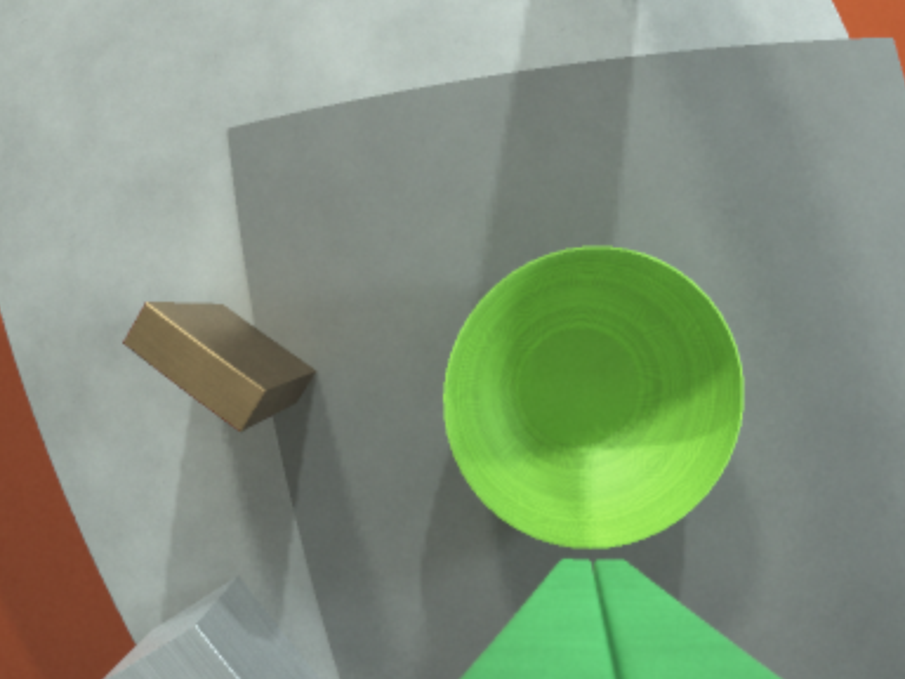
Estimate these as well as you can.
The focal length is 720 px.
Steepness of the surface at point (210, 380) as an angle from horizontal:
0°
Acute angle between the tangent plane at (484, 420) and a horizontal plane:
47°
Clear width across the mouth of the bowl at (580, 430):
148 millimetres
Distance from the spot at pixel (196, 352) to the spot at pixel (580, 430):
218 millimetres
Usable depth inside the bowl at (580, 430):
64 millimetres
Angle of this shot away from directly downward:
3°
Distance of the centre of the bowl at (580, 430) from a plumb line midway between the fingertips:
40 millimetres
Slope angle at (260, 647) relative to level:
90°
